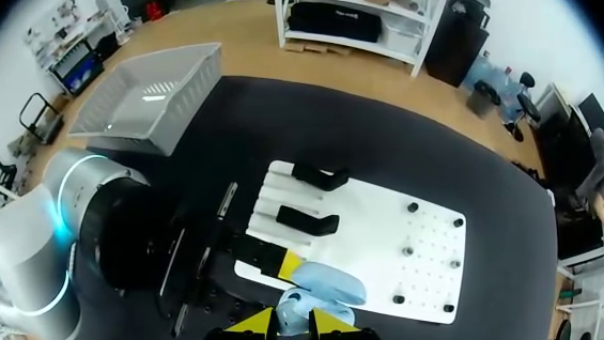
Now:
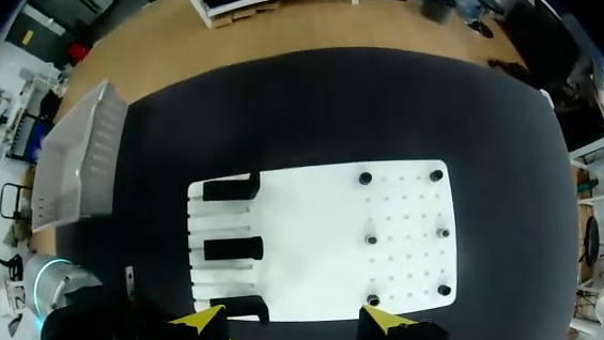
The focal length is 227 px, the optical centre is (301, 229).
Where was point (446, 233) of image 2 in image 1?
[457, 265]
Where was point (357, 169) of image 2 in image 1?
[409, 199]
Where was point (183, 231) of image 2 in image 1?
[251, 195]
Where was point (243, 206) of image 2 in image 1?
[317, 194]
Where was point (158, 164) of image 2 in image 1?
[244, 133]
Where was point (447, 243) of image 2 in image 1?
[456, 274]
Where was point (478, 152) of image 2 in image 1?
[489, 218]
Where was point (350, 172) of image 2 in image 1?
[403, 199]
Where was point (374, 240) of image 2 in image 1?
[408, 253]
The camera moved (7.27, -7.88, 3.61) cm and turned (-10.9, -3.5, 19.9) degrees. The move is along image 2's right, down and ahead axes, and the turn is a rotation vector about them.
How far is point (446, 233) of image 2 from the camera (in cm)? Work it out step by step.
In image 1: (457, 265)
Lens distortion: too large to triangulate
Depth by eye ~ 19.8 cm
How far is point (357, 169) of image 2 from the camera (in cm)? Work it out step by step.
In image 1: (409, 199)
Lens distortion: too large to triangulate
Depth by eye ~ 22.0 cm
